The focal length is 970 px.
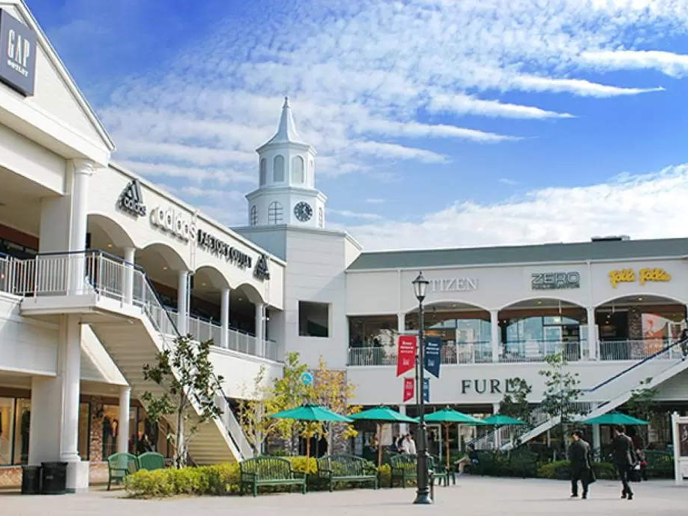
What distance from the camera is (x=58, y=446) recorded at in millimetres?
21617

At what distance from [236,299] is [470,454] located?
12.1 metres

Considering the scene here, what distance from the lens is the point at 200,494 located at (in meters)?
21.9

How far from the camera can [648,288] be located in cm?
3999

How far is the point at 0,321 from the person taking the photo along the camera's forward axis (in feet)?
66.1

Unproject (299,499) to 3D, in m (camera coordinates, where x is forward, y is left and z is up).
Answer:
(21.12, 0.98, -5.28)

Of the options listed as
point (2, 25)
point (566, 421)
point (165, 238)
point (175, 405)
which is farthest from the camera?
point (566, 421)

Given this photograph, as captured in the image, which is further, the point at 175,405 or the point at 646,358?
the point at 646,358

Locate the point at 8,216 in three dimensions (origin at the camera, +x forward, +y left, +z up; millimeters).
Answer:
(25492, 8852, 1090)

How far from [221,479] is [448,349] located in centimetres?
2068

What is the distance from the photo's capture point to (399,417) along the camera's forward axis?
97.5ft

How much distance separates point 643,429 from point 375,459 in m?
12.2

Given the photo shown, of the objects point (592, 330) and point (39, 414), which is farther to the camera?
point (592, 330)

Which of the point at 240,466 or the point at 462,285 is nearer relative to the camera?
the point at 240,466

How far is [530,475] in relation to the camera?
112 ft

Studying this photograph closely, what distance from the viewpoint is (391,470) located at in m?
26.3

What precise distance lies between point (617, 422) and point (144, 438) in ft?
54.1

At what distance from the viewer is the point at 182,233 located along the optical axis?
3039cm

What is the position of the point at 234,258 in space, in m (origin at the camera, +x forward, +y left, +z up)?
(35.35, 3.99, -0.03)

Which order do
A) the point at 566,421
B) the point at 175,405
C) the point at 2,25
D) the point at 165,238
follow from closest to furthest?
1. the point at 2,25
2. the point at 175,405
3. the point at 165,238
4. the point at 566,421

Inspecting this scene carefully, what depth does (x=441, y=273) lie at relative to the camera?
4200 centimetres

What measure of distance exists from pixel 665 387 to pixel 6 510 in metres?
29.0

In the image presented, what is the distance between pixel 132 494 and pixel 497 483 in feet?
44.1
